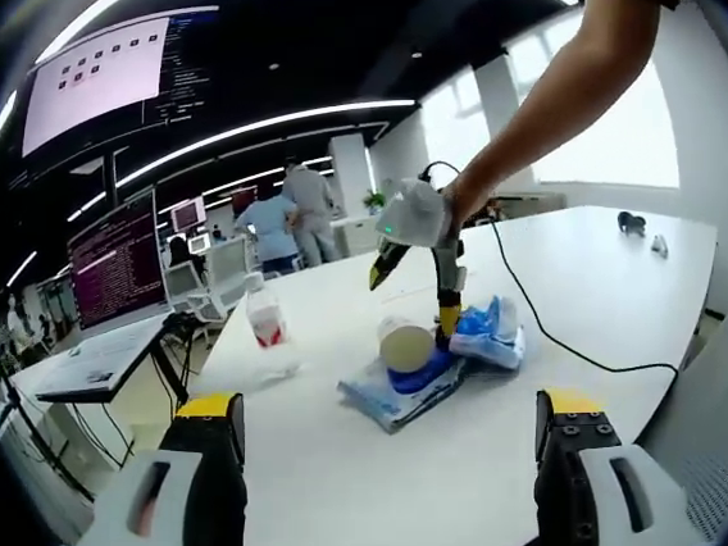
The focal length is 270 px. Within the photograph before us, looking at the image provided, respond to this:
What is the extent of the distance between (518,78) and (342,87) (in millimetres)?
2543

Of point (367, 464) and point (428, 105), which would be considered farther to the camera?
point (428, 105)

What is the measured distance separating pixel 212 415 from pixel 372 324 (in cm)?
47.2

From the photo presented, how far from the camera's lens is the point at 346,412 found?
318 millimetres

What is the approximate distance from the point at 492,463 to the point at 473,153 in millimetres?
3934

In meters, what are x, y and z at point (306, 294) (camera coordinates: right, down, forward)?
(-0.181, 0.066, 0.853)

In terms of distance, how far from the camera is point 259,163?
561.1 cm

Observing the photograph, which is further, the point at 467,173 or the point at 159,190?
the point at 159,190

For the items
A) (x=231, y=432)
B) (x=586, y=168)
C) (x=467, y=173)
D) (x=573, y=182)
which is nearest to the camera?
(x=231, y=432)

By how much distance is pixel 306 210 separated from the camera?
2719 millimetres

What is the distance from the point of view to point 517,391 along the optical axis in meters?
0.271

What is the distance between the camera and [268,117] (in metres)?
3.743

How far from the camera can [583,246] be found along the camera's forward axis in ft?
2.248

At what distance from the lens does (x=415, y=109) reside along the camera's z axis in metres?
4.372

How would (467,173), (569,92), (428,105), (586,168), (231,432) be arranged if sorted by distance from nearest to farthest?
1. (231,432)
2. (569,92)
3. (467,173)
4. (586,168)
5. (428,105)

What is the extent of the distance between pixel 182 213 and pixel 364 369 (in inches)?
141.10

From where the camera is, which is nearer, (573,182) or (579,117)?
(579,117)

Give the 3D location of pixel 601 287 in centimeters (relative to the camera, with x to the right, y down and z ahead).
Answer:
(51.3, 2.7, 42.2)

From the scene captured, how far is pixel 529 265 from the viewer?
64.8cm

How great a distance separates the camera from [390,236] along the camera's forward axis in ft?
0.997

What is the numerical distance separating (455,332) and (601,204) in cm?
256.4

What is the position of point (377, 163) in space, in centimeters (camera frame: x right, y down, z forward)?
(30.6, -271.1, 635.9)

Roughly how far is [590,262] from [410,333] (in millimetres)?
619
